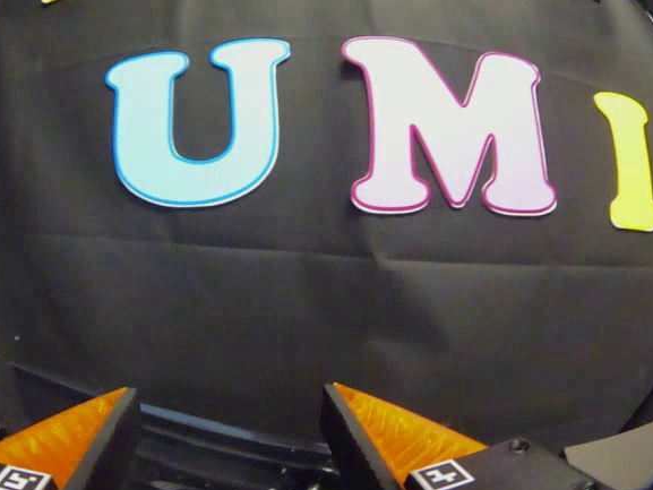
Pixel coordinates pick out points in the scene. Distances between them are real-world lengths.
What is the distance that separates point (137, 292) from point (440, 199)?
0.523 metres

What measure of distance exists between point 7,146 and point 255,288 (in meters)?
0.627

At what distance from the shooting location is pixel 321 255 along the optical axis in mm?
558

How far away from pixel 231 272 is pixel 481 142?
465mm

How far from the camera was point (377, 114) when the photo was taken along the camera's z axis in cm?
53.8

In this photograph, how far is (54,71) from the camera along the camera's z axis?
52.4cm

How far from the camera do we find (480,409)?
56.4 centimetres

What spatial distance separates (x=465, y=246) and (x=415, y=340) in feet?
0.597

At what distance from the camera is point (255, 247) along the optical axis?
557mm

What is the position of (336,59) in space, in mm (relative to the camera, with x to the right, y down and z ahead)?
(34, -340, 532)

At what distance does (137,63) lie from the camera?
52.9cm

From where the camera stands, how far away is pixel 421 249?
1.818 feet

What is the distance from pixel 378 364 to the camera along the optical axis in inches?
22.39

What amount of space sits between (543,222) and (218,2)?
2.333 feet

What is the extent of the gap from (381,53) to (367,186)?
25.7 cm

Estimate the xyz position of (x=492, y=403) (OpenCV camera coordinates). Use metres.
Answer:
(0.319, 0.315, 0.562)

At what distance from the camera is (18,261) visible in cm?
55.9

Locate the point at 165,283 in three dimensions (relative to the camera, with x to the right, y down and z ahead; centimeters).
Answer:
(-26.0, 7.4, 56.2)
